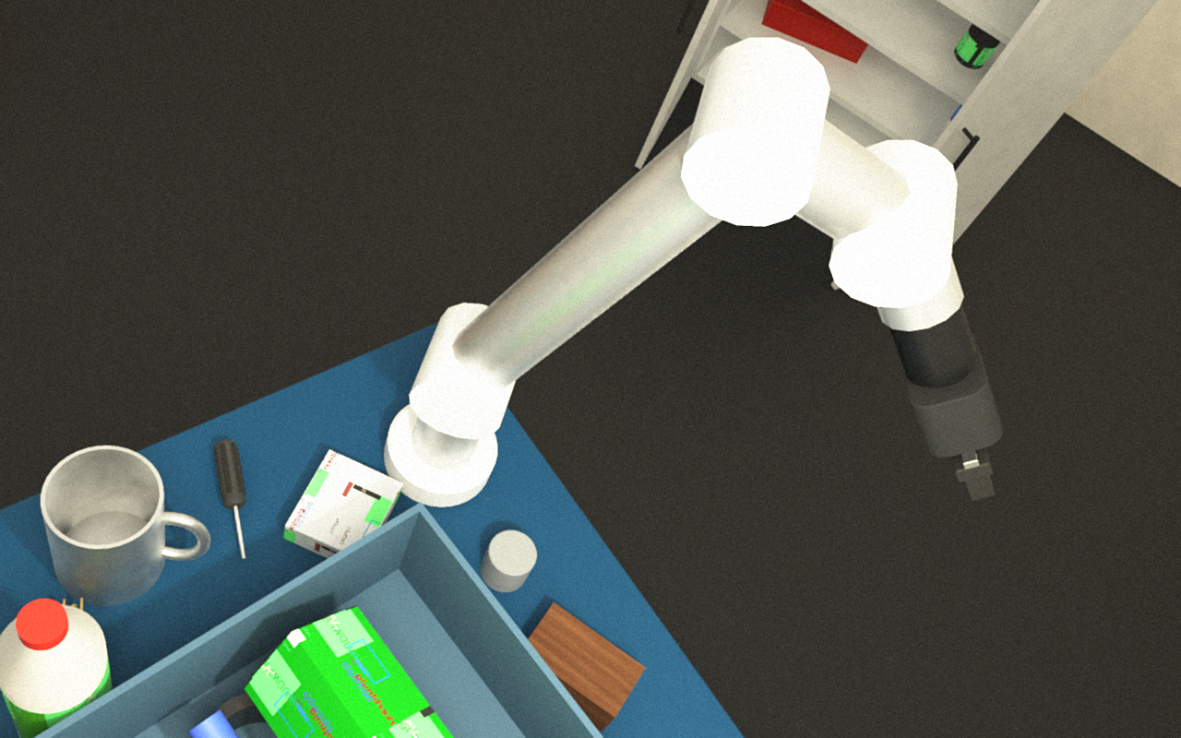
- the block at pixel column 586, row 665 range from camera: 1018 millimetres
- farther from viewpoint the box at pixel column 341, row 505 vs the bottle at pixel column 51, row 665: the box
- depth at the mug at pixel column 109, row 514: 1015 millimetres
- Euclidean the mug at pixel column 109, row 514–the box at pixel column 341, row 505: 191 millimetres
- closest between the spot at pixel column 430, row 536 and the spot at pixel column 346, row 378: the spot at pixel column 430, row 536
